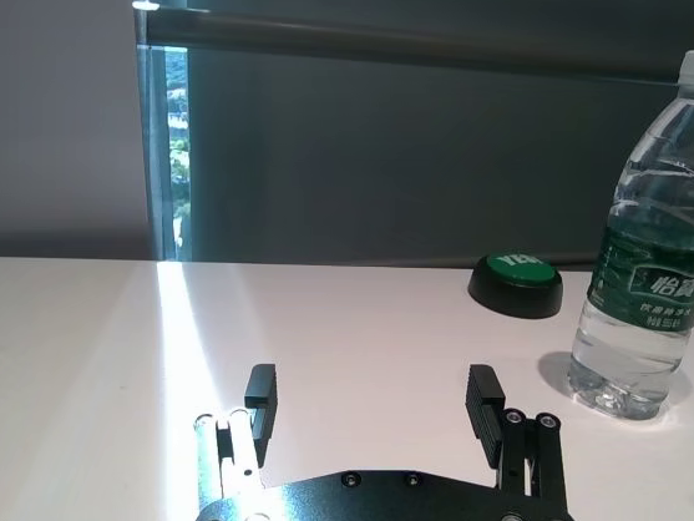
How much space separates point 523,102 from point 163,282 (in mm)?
839

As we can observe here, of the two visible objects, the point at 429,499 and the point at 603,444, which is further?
the point at 603,444

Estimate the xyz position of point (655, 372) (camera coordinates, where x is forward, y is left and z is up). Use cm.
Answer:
(30.2, -19.2, -6.9)

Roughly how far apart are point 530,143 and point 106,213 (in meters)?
0.858

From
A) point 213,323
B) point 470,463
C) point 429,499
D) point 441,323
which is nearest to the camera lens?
point 429,499

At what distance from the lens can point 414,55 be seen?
667 mm

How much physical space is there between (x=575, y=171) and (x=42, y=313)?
3.465 ft

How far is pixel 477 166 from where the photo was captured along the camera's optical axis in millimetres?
1035

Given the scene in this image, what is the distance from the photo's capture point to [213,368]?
0.341 m

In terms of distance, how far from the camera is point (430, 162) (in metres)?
1.007

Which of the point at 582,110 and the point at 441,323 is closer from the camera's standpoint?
the point at 441,323

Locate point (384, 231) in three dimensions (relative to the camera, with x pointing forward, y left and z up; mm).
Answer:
(1049, -80, 63)

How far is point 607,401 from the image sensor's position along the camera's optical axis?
0.320 meters

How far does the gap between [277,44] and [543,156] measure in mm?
683

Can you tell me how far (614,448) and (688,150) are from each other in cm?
17.9

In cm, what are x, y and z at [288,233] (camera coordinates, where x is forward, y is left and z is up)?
(100.6, 12.0, 5.6)

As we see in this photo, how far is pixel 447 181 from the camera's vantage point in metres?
1.034

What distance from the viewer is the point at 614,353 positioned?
30.6 centimetres

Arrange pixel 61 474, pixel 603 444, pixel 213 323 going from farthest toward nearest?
pixel 213 323
pixel 603 444
pixel 61 474

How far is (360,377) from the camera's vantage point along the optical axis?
344mm

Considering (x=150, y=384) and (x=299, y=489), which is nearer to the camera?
(x=299, y=489)

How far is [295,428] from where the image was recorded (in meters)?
0.294

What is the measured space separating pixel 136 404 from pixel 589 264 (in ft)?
2.987
